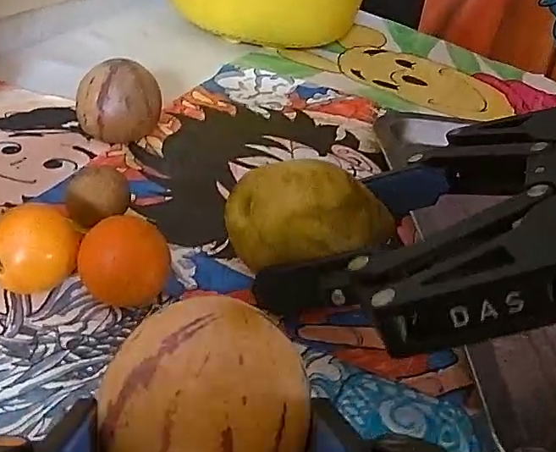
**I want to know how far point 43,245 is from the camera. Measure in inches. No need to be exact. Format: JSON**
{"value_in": 8}

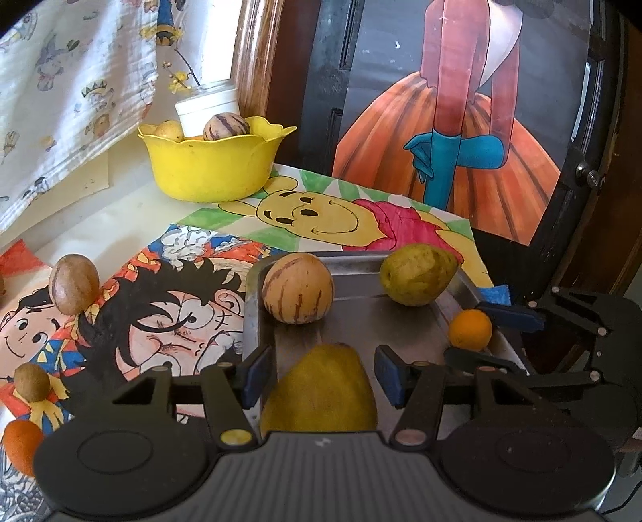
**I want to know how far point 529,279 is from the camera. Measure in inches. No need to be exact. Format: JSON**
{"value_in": 30}

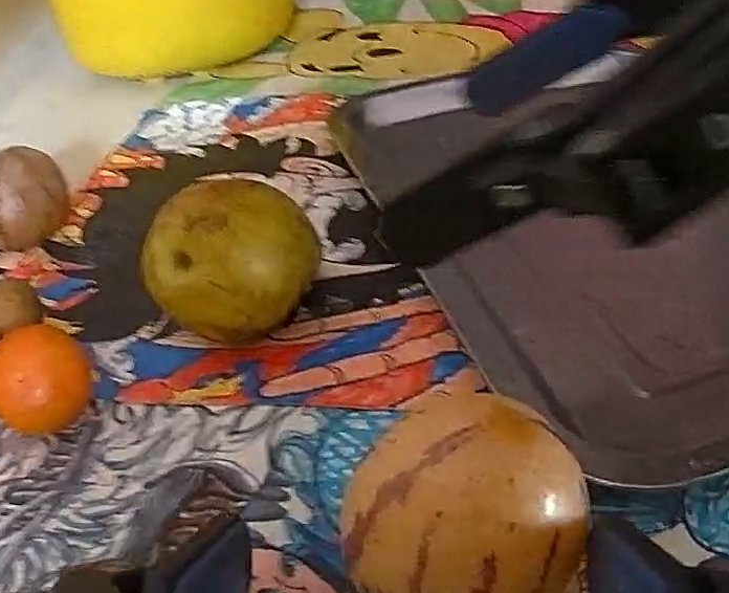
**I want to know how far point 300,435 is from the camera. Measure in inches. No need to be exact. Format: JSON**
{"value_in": 8}

